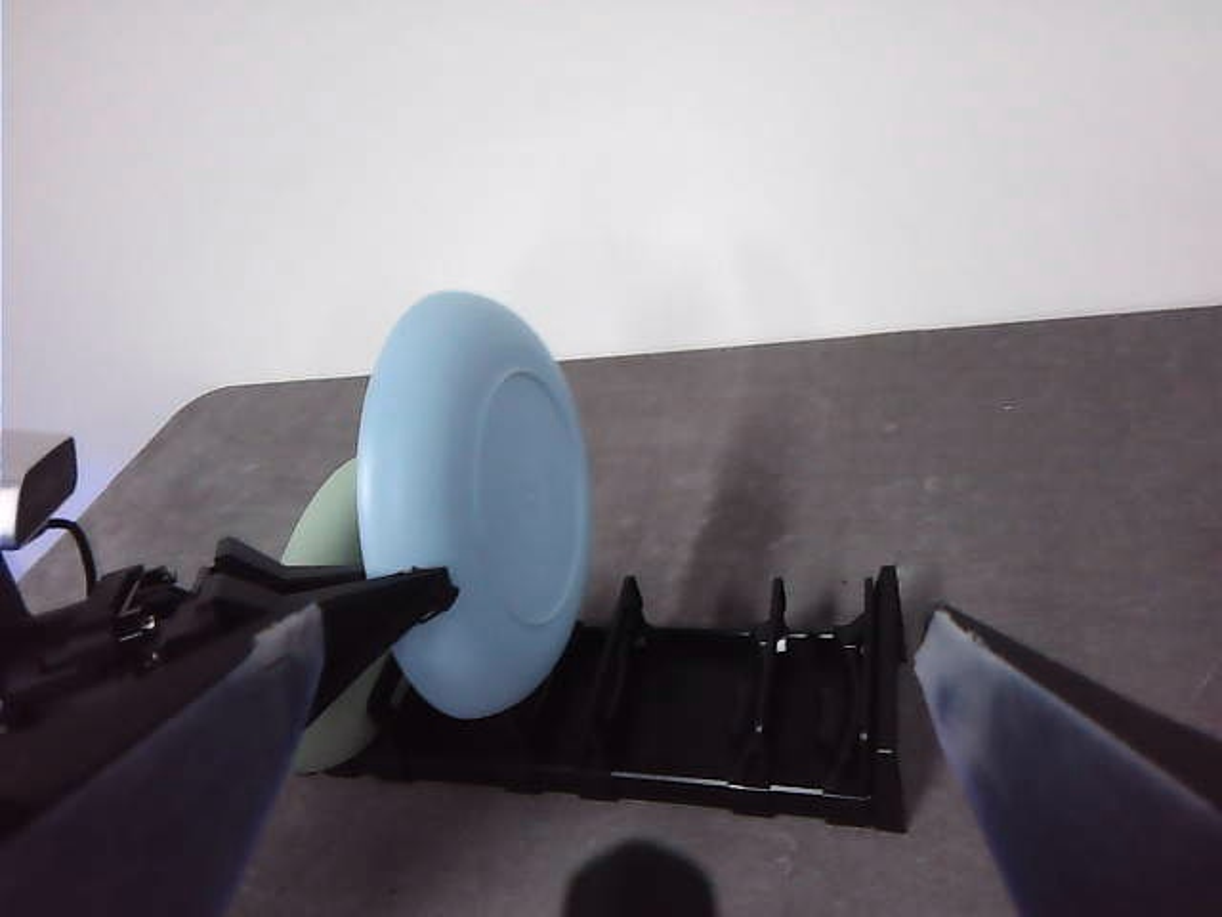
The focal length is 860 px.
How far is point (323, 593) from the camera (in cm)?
32.8
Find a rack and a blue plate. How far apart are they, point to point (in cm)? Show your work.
Rack: at (764, 734), depth: about 47.2 cm
Blue plate: at (480, 501), depth: about 38.8 cm
Offset across the image: about 19.4 cm
Depth offset = 47.2 - 38.8 = 8.4 cm
Total distance = sqrt(offset across the image^2 + depth offset^2) = sqrt(19.4^2 + 8.4^2) = 21.1 cm
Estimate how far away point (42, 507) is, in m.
0.337
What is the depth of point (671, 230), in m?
0.789
